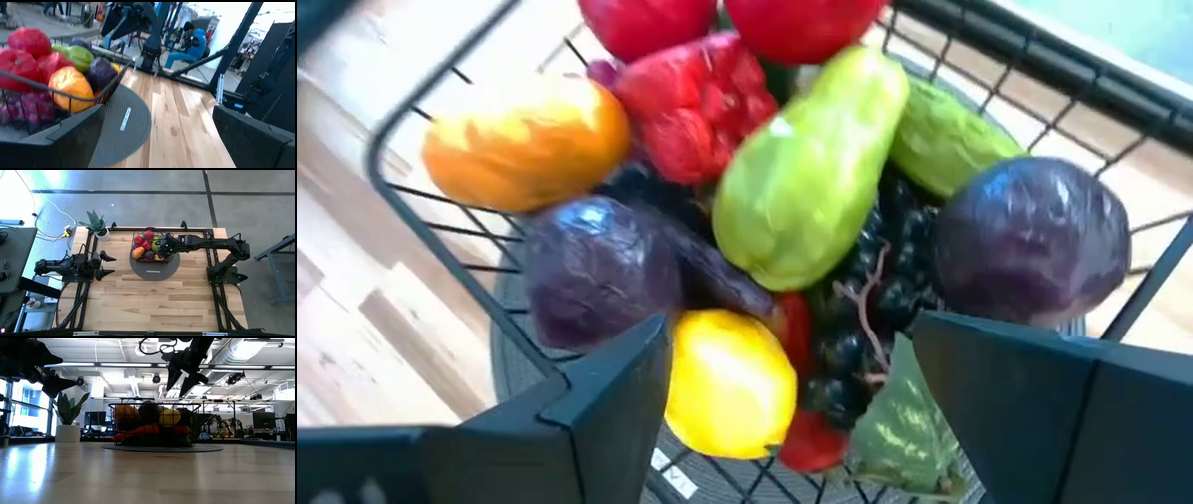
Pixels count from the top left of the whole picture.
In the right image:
1. Find the offset of the green pear @ [809, 176] from the fingertip point, expressed in the gripper frame. Answer in cm. Reply in plain English.
For the tool tip to get to the green pear @ [809, 176], move it 0.9 centimeters right, 2.5 centimeters up and 6.2 centimeters forward.
2. Find the offset of the lemon @ [723, 385] from the fingertip point, expressed in the gripper frame. Answer in cm. Reply in plain English.
For the tool tip to get to the lemon @ [723, 385], move it 2.1 centimeters left, 4.8 centimeters down and 4.3 centimeters forward.
